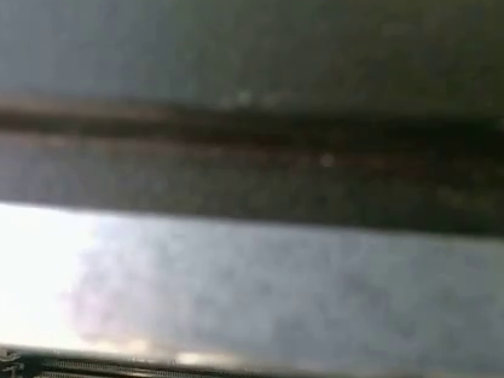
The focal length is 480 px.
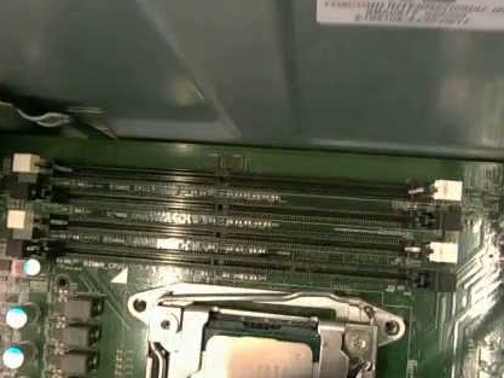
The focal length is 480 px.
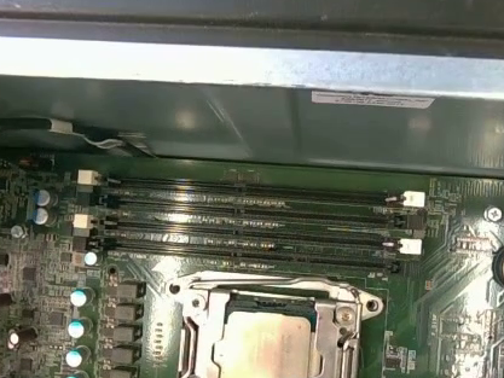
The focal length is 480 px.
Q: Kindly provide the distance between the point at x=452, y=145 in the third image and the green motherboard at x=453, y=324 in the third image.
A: 9.6 centimetres
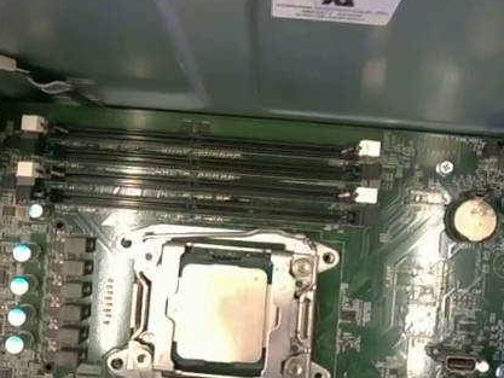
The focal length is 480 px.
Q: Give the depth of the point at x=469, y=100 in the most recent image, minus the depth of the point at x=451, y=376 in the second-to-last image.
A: -3.0 centimetres
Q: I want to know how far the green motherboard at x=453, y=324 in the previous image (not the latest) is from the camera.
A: 21.6 centimetres
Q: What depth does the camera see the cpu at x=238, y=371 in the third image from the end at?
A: 16.9 centimetres
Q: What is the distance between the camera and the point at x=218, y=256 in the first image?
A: 7.0 centimetres
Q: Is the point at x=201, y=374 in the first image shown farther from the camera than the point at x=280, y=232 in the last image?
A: no
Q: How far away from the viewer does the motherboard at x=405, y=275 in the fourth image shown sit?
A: 22.3 centimetres
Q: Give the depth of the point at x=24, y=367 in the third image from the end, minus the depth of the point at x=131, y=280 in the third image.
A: -4.9 centimetres
